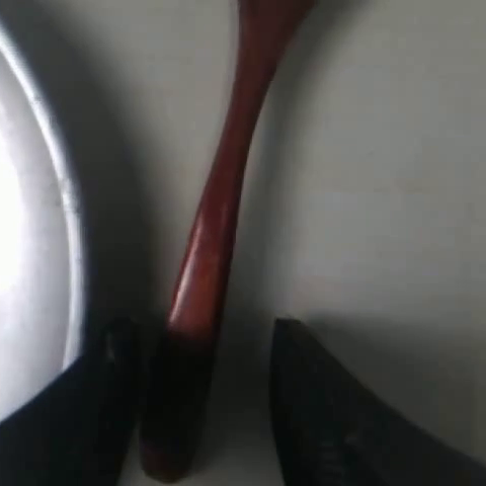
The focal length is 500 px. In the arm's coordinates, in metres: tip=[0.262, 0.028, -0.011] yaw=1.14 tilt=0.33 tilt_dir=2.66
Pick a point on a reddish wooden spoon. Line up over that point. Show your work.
Reddish wooden spoon: pixel (183, 361)
Spot straight below the gripper: (208, 355)
Error right in the image: about -0.006 m
Error up in the image: about 0.001 m
Image right, in the arm's axes = (cos(yaw), sin(yaw)) = (cos(1.14), sin(1.14)) = (0.418, 0.909)
Image up, in the arm's axes = (-sin(yaw), cos(yaw)) = (-0.909, 0.418)
Move = error right * image right + error up * image up = -0.006 * (0.418, 0.909) + 0.001 * (-0.909, 0.418) = (-0.003, -0.005) m
New position = tip + move = (0.262, 0.028) + (-0.003, -0.005) = (0.259, 0.023) m
Length of the move = sqrt((-0.003)^2 + (-0.005)^2) = 0.006 m
Lined up already (within 0.02 m)? 0.006 < 0.02, so yes
